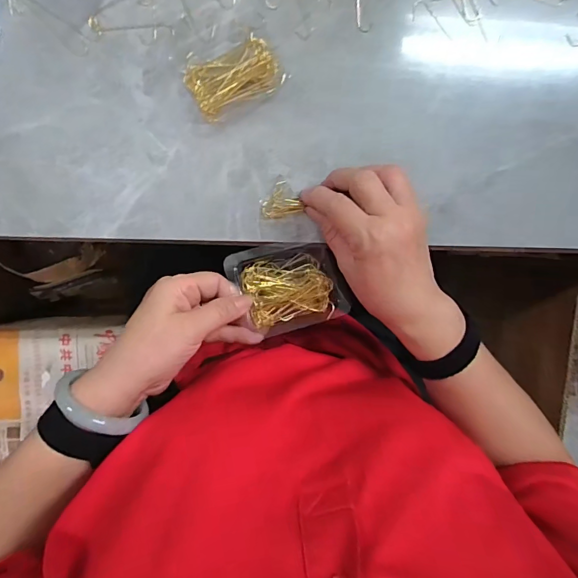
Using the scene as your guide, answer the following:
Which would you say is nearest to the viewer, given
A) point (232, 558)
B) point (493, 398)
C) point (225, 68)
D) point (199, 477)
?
point (232, 558)

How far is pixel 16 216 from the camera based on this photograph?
0.32m

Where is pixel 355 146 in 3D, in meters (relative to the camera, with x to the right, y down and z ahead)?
(0.056, -0.119, 0.333)

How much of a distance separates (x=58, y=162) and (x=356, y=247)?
24.4cm

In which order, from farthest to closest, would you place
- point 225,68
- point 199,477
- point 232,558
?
1. point 225,68
2. point 199,477
3. point 232,558

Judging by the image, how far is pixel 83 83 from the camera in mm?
310

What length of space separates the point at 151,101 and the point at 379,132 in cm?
18.6

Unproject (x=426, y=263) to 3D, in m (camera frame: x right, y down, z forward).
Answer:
(0.108, -0.020, 0.312)

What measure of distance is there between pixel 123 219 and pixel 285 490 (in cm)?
23.6

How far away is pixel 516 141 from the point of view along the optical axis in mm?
335

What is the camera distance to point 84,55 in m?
0.31

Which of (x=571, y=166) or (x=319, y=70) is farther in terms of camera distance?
(x=571, y=166)

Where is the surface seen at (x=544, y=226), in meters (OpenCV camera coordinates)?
(0.233, -0.057, 0.363)

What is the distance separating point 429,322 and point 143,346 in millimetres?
212

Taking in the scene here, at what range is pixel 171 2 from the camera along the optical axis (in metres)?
0.30

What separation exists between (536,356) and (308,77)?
1.435ft

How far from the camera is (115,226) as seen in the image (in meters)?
0.32

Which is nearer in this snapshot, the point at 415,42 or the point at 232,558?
the point at 232,558

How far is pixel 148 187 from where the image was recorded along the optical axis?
12.68 inches

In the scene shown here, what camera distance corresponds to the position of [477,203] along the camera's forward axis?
349 mm

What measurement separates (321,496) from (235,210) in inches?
8.59

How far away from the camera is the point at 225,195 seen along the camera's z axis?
12.83 inches

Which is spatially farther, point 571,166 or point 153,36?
point 571,166
